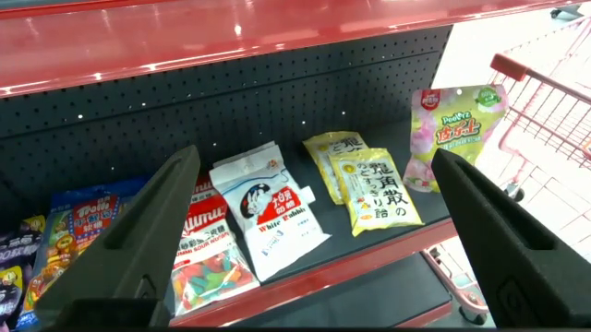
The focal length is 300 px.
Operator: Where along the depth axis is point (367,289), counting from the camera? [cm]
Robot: 85.9 cm
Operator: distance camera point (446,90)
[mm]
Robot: 515 mm
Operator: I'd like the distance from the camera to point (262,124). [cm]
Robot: 62.1 cm
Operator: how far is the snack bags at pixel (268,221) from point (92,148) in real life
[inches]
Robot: 13.1 in
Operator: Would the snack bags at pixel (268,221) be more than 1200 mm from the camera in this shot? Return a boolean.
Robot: False
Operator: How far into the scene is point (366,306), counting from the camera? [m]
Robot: 0.831 m
